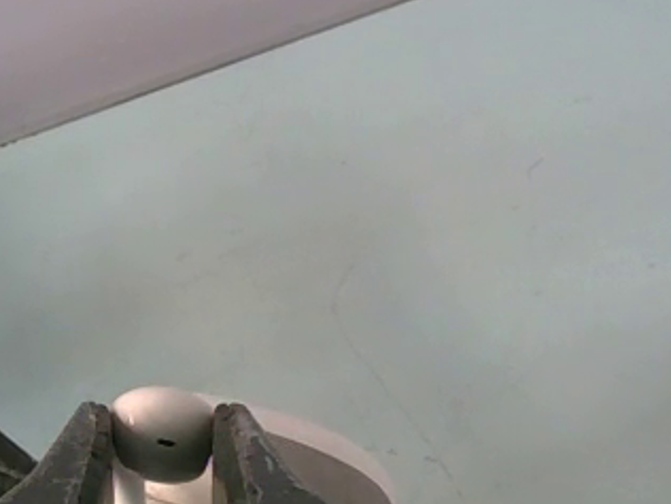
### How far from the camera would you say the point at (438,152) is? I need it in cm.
The point at (438,152) sits about 64.5 cm away.

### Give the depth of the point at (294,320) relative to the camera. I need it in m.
0.552 m or so.

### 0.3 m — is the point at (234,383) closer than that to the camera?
No

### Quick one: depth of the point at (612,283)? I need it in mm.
The depth is 562 mm.

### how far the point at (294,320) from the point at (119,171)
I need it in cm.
Roughly 19.1 cm in a straight line.

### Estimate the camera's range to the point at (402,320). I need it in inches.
Its depth is about 21.6 in.

